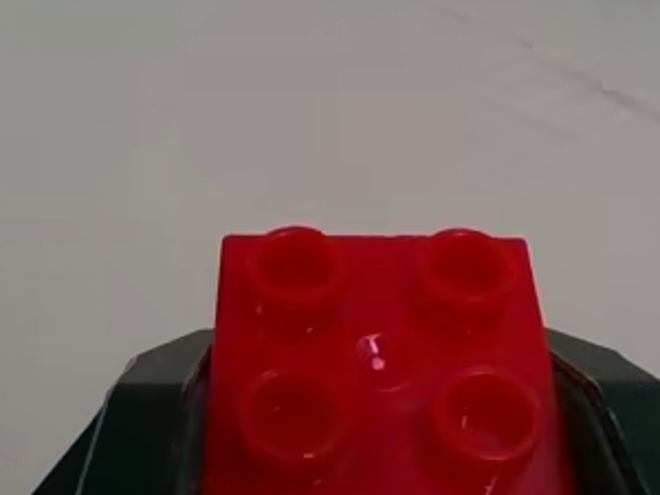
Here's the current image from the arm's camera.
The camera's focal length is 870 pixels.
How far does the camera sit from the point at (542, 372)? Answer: Depth: 3.1 inches.
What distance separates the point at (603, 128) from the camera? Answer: Looks like 10.1 inches.
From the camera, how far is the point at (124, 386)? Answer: Depth: 2.9 inches.
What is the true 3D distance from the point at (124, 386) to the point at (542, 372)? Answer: ~1.4 inches
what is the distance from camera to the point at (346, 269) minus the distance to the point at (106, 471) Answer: 0.8 inches, approximately.
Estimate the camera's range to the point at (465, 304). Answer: The depth is 3.1 inches.
